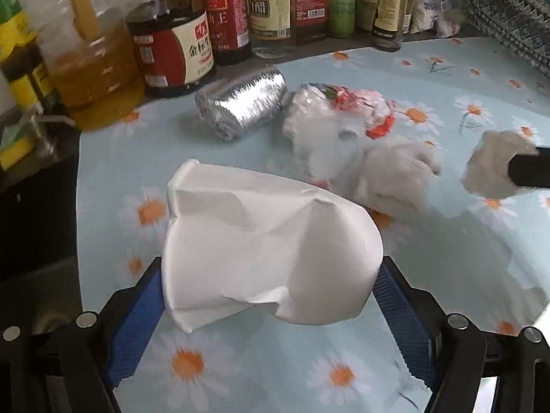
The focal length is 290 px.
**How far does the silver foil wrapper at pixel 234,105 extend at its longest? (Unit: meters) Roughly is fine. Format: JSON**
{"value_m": 0.09}

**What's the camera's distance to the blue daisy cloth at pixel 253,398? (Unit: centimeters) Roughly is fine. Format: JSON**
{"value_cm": 15}

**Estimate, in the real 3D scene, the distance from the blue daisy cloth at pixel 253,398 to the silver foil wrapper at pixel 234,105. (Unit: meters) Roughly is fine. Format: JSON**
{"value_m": 0.24}

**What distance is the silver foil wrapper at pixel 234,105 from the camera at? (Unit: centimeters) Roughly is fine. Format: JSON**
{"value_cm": 26}

